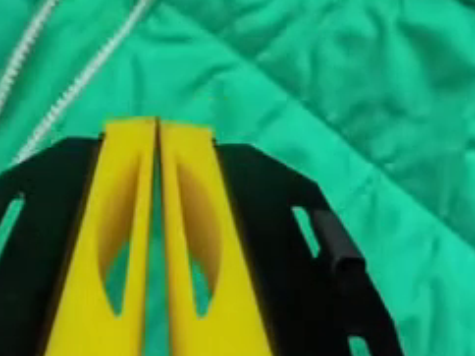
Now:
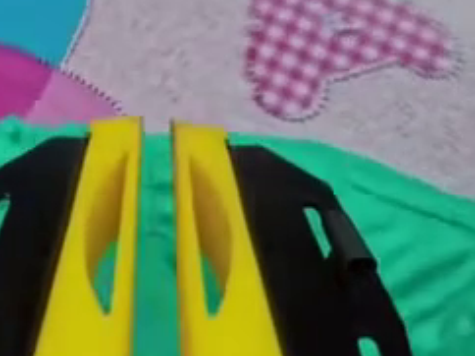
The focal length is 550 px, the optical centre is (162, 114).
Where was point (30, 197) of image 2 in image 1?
on the gripper
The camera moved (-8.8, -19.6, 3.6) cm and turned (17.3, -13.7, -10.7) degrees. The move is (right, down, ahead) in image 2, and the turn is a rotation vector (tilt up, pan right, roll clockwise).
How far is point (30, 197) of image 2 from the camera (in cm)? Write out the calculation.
In image 1: it moves with the camera, so can't triangulate
Depth by eye ≈ 9.2 cm
